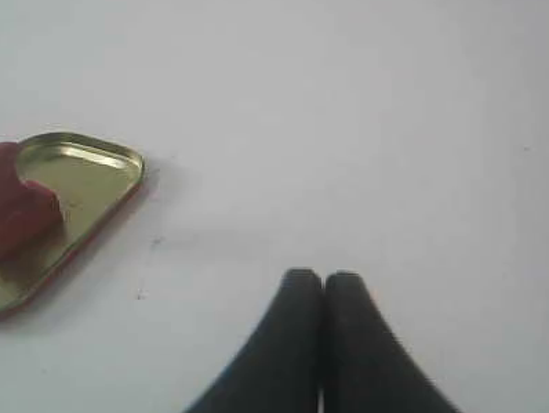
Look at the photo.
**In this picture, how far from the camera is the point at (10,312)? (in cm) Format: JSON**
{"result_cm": 34.2}

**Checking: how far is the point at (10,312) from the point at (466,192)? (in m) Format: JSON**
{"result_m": 0.244}

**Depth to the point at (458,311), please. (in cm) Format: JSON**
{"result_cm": 32.2}

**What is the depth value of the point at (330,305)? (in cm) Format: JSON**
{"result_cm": 10.4}

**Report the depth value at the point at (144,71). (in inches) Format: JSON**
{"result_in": 20.0}

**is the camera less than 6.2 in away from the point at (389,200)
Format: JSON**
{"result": false}

